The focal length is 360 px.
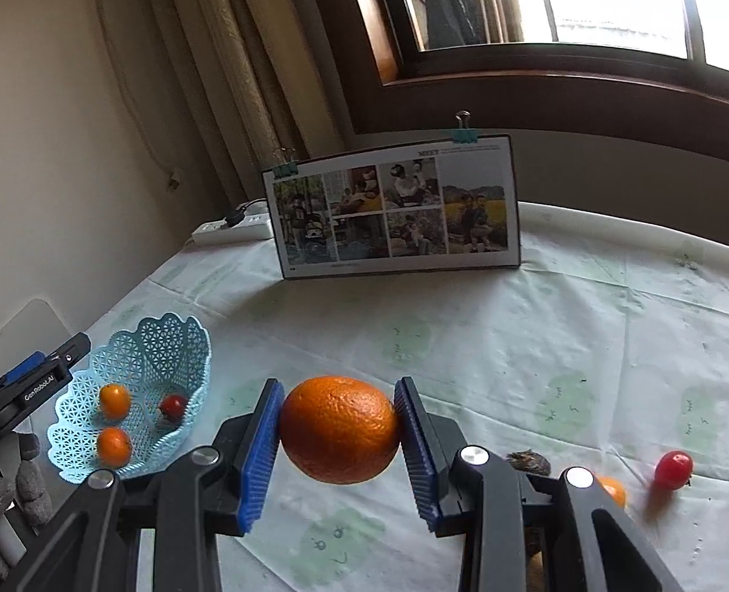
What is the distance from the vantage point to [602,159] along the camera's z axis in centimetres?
54.7

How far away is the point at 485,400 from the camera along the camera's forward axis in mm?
258

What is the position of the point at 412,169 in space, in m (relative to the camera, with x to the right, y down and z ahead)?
(0.053, -0.136, 0.368)

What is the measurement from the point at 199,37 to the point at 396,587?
1.054 m

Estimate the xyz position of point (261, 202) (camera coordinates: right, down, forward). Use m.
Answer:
(-0.199, -0.185, 0.666)

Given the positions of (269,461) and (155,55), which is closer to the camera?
(269,461)

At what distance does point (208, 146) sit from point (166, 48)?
1.101 feet

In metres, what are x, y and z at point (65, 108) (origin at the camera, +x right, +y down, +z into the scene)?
(-0.716, -0.461, 0.550)

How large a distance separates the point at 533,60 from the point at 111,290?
1155mm

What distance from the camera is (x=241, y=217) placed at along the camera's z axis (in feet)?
2.005

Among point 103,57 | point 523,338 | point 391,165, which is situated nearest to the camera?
point 523,338

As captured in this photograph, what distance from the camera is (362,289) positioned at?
1.349ft

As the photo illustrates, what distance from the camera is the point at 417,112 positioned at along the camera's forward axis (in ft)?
2.390

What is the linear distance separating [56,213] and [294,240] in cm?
67.9

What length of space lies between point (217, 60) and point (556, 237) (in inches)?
33.05

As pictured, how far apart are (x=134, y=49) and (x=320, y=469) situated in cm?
106.8

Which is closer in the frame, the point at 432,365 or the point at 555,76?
the point at 432,365

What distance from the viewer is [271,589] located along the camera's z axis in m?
0.170

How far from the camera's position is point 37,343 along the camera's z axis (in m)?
0.599

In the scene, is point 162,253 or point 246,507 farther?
point 162,253

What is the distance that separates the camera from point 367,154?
0.375 metres

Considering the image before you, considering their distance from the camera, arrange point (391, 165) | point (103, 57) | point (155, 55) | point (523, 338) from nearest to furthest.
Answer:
point (523, 338) → point (391, 165) → point (103, 57) → point (155, 55)

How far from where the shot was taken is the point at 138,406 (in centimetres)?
32.5
